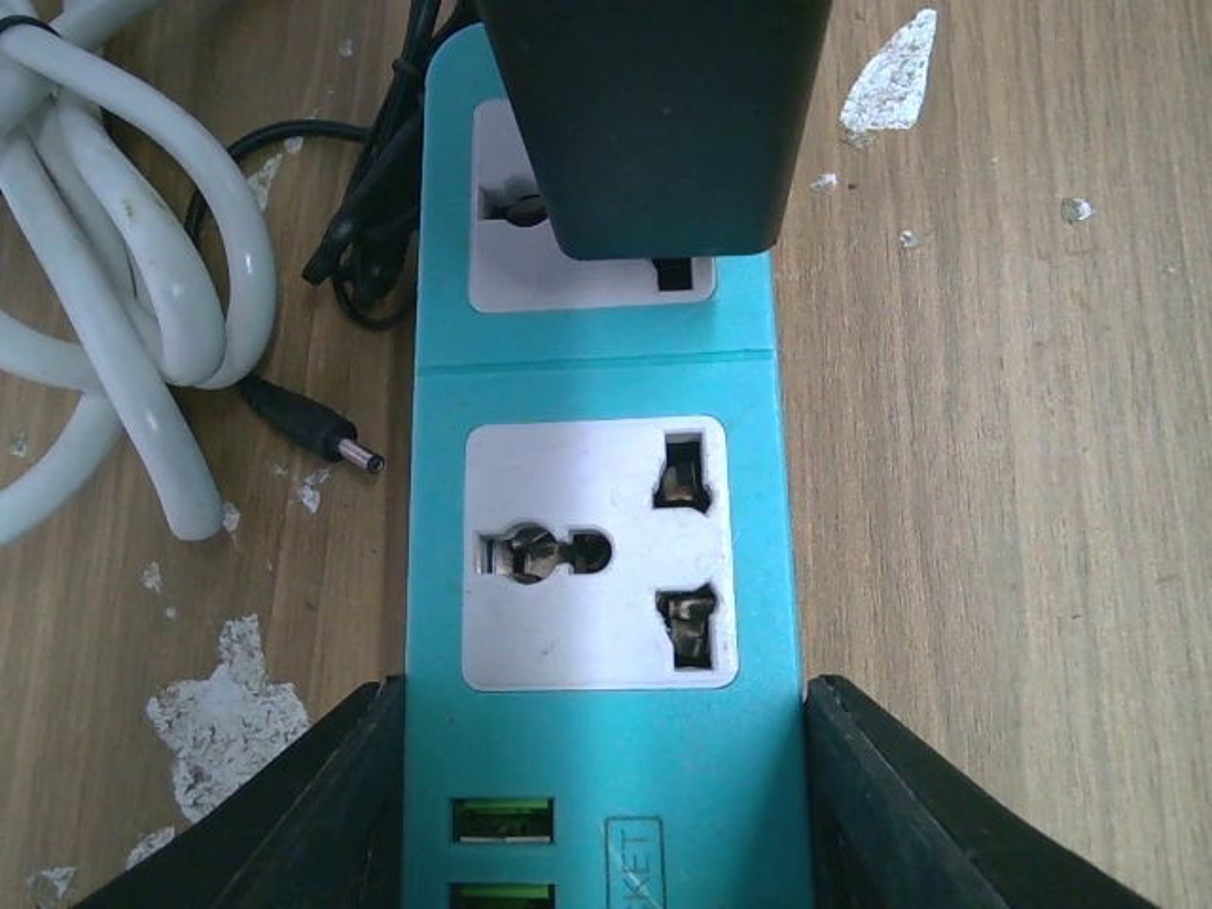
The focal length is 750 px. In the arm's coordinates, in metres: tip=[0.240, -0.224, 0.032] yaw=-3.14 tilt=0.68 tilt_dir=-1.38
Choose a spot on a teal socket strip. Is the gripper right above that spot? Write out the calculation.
Teal socket strip: pixel (591, 389)
Going straight down, the gripper lands at: (609, 728)
Error right in the image ≈ 0.000 m
Error up in the image ≈ 0.043 m
Image right, in the arm's axes = (cos(yaw), sin(yaw)) = (cos(-3.14), sin(-3.14)) = (-1.000, -0.002)
Image up, in the arm's axes = (-sin(yaw), cos(yaw)) = (0.002, -1.000)
Move = error right · image right + error up · image up = 0.000 · (-1.000, -0.002) + 0.043 · (0.002, -1.000) = (0.000, -0.043) m
Goal = tip + move = (0.240, -0.224) + (0.000, -0.043) = (0.240, -0.267) m
Distance to move = √(0.000² + (-0.043)²) = 0.043 m
Lined up (within 0.02 m)? 0.043 ≥ 0.02, so no
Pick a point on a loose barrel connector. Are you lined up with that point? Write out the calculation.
Loose barrel connector: pixel (313, 432)
Going straight down, the gripper lands at: (609, 728)
Error right in the image ≈ -0.054 m
Error up in the image ≈ 0.047 m
Image right, in the arm's axes = (cos(yaw), sin(yaw)) = (cos(-3.14), sin(-3.14)) = (-1.000, -0.002)
Image up, in the arm's axes = (-sin(yaw), cos(yaw)) = (0.002, -1.000)
Move = error right · image right + error up · image up = -0.054 · (-1.000, -0.002) + 0.047 · (0.002, -1.000) = (0.054, -0.047) m
Goal = tip + move = (0.240, -0.224) + (0.054, -0.047) = (0.294, -0.271) m
Distance to move = √(0.054² + (-0.047)²) = 0.072 m
Lined up (within 0.02 m)? 0.072 ≥ 0.02, so no
